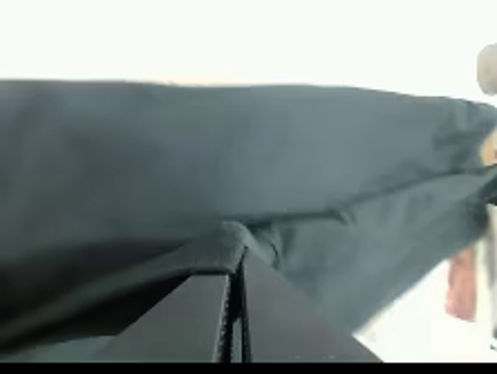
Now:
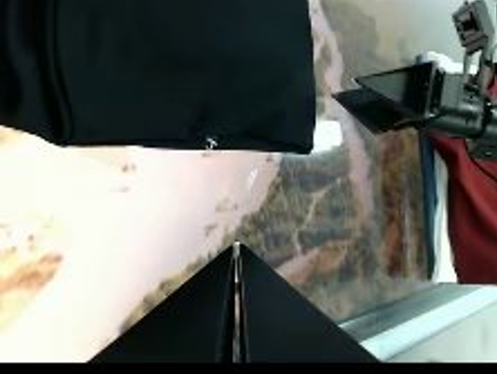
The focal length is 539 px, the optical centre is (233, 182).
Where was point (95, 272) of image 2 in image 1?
out of view
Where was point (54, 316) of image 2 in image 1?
out of view
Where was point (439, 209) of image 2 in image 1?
out of view
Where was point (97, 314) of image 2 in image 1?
out of view
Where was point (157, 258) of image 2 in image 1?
out of view
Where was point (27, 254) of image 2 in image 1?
out of view
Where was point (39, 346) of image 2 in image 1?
out of view
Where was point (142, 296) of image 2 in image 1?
out of view
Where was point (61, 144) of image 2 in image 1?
out of view
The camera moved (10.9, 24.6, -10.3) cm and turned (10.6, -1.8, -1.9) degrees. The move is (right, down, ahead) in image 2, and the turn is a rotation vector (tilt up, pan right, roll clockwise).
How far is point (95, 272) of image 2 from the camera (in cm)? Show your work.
Match in image 1: out of view, so can't triangulate
Depth by eye ~ 43.7 cm
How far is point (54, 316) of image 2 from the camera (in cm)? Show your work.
Match in image 1: out of view, so can't triangulate
Depth by eye ~ 41.0 cm
